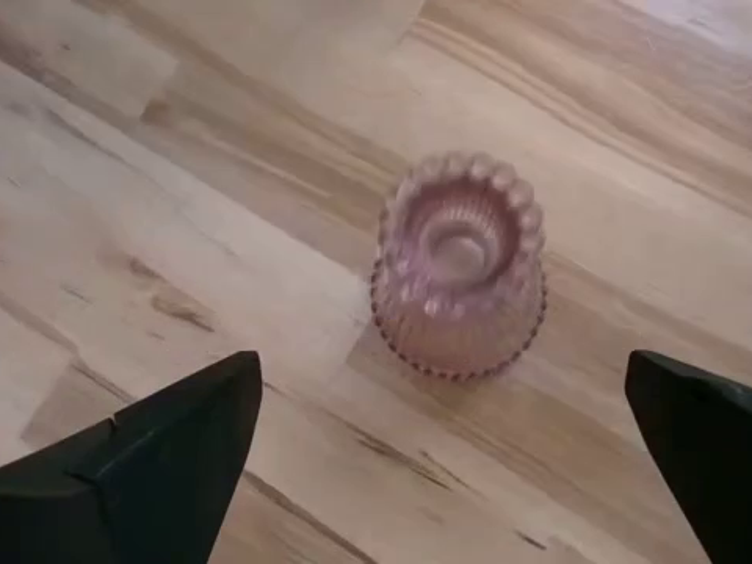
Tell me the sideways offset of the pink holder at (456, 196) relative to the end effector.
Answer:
Just about 0.002 m right.
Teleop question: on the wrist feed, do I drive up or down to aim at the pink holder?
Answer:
Up, in the camera frame.
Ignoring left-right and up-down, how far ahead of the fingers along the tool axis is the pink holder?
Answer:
Estimated 0.030 m.
